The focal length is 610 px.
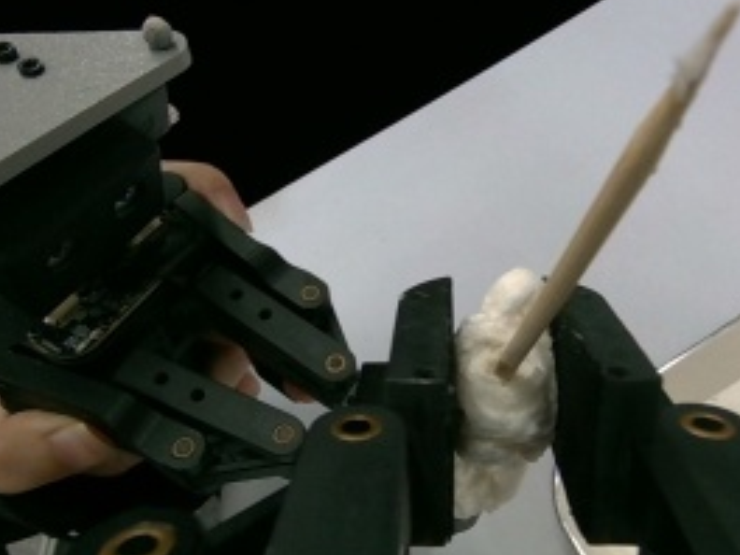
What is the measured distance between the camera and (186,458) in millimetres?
145

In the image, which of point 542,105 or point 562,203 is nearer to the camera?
point 562,203

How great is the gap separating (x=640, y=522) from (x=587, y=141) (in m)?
0.294

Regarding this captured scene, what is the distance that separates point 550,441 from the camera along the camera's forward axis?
85 mm

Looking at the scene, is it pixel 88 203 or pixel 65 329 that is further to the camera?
pixel 65 329

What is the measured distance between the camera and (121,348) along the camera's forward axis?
0.518 feet

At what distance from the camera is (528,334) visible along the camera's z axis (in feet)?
0.257

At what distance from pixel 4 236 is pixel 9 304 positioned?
0.041 m

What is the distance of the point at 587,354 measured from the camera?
0.075 m

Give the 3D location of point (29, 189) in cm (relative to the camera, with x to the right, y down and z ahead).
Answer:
(-6.6, -1.7, 12.8)

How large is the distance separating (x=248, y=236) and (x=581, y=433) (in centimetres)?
11.7

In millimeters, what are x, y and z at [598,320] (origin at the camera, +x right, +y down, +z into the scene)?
(32, 6, 82)

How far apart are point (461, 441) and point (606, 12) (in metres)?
0.446

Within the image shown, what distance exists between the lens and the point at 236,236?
6.69 inches

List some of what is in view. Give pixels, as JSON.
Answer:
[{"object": "skewer", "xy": [618, 194]}]

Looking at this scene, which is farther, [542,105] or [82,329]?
[542,105]

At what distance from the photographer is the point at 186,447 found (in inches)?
5.77

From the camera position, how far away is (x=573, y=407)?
0.257 feet
